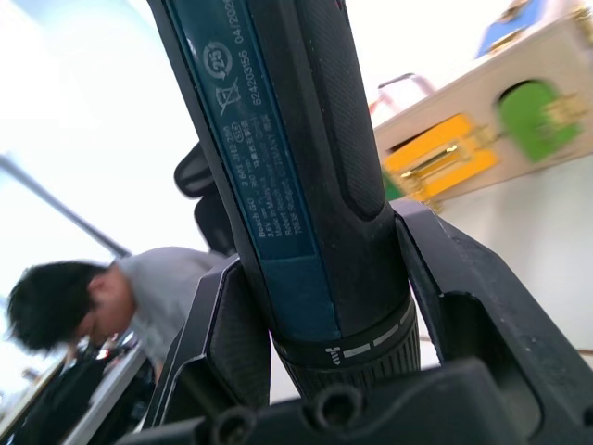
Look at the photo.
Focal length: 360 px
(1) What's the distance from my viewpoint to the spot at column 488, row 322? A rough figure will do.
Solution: 5 centimeters
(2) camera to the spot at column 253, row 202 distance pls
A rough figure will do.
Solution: 7 centimeters
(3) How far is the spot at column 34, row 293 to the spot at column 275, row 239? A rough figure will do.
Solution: 102 centimeters
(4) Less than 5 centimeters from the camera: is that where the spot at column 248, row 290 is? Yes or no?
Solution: No
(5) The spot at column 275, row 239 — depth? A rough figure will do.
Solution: 7 centimeters
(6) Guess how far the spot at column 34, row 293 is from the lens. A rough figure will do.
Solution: 86 centimeters
